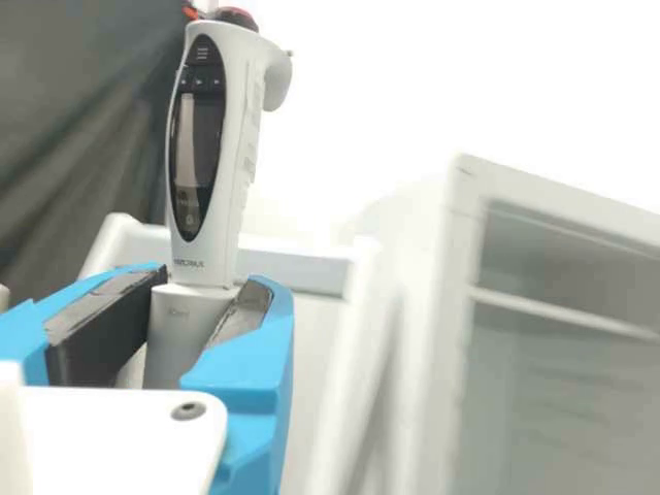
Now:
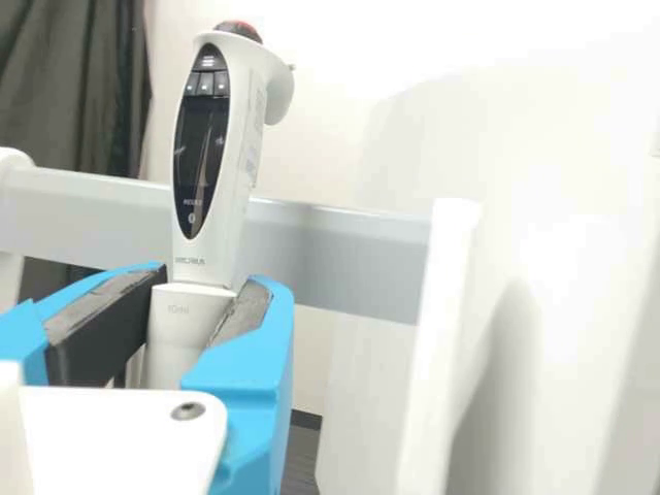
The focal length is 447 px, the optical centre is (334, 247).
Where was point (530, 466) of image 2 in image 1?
[403, 372]
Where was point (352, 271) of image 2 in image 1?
[314, 271]
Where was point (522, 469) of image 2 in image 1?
[400, 376]
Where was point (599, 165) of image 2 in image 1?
[424, 221]
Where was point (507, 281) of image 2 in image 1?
[396, 286]
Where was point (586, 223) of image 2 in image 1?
[421, 246]
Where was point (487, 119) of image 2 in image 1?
[389, 212]
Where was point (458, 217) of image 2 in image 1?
[366, 244]
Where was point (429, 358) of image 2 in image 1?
[350, 308]
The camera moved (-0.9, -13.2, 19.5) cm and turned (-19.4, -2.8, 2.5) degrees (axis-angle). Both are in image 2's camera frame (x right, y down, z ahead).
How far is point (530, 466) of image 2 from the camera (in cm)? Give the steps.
In image 1: (403, 372)
Lens distortion: small
Corrected for the turn = (403, 372) rotated by (19.4, 2.8, -2.5) degrees = (425, 214)
Shift in y = 214 - 466 = -252 px
Pixels from centre = 214 - 247 = -33 px
Depth = (focal length · move down - pixels from centre · move ahead) / shift = (447 · (-13.2) - (-33) · 19.5) / (-252) = (-5900.4 - (-643.5)) / (-252) = -5256.9 / (-252) = 20.9 cm
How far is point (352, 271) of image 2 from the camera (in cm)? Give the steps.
In image 1: (314, 271)
Lens distortion: small
Corrected for the turn = (314, 271) rotated by (19.4, 2.8, -2.5) degrees = (333, 117)
Shift in y = 117 - 271 = -154 px
Pixels from centre = 117 - 247 = -130 px
Depth = (focal length · move down - pixels from centre · move ahead) / shift = (447 · (-13.2) - (-130) · 19.5) / (-154) = (-5900.4 - (-2535)) / (-154) = -3365.4 / (-154) = 21.9 cm
